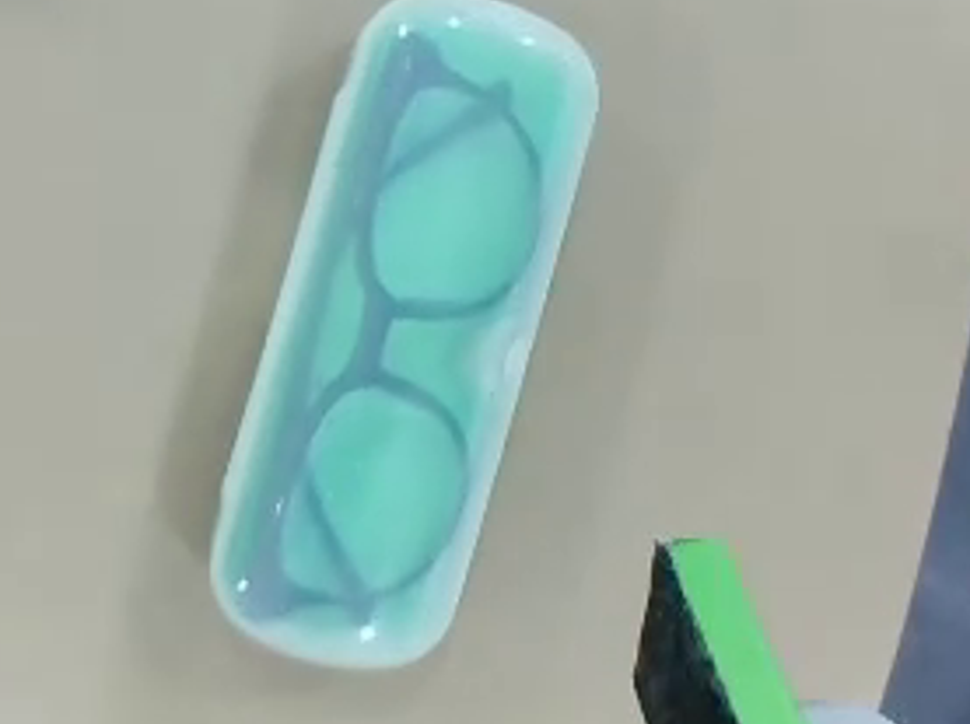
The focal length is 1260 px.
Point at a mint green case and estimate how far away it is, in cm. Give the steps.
Position in the image: (365, 452)
Endpoints: (306, 659), (499, 1)
Apparent span = √((499 − 306)² + (659 − 1)²) = 686 px
True span ≈ 16.3 cm
Distance from the camera = focal length × true span / apparent span = 1260 × 16.3 / 686 = 29.9 cm
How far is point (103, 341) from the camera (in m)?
0.306
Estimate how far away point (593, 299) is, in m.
0.329
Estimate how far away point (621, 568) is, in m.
0.330
